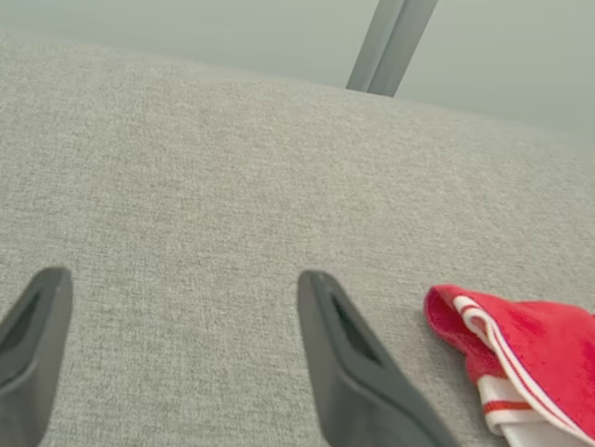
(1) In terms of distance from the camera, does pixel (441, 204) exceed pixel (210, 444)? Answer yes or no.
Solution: Yes.
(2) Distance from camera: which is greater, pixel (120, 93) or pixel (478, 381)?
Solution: Looks like pixel (120, 93).
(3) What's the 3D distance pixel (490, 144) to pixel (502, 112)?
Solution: That's roughly 462 millimeters.
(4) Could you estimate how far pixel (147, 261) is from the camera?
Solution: Around 230 millimeters.
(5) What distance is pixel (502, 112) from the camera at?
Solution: Its depth is about 883 millimeters.
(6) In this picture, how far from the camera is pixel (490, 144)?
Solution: Pixel (490, 144) sits about 455 millimeters away.
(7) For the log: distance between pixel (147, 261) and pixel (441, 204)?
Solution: About 181 millimeters, straight-line.
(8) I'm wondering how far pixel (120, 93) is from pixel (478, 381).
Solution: About 255 millimeters.
